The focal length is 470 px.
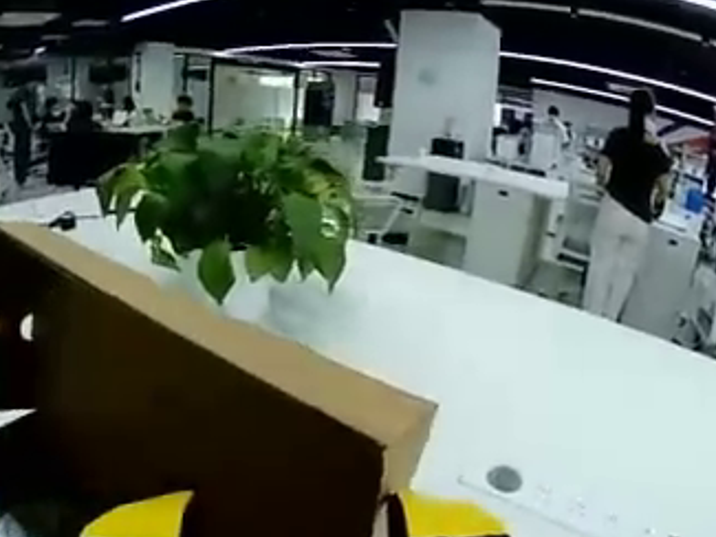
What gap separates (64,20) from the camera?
4716mm

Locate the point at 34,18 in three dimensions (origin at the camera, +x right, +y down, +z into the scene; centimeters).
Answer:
(-409.9, -344.9, 438.0)

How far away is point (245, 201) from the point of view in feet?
1.843

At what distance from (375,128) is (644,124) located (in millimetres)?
3913

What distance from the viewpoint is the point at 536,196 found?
2953 mm

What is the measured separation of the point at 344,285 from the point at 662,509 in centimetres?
66.2

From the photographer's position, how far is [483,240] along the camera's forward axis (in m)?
3.137

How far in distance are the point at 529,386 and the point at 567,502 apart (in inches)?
8.74

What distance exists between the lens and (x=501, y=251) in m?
3.089

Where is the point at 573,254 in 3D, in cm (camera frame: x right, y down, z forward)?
(139.2, -10.5, 276.0)

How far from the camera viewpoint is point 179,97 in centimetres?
571.1

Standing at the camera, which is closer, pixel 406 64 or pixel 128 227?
pixel 128 227

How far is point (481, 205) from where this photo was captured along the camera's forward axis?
10.157 feet

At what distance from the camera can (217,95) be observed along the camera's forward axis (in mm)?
5872

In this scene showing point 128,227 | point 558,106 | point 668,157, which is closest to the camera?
point 128,227

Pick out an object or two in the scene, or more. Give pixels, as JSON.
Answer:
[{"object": "cardboard lid", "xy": [212, 434]}]

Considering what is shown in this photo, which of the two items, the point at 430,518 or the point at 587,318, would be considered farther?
the point at 587,318

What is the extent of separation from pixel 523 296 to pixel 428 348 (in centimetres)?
35.6
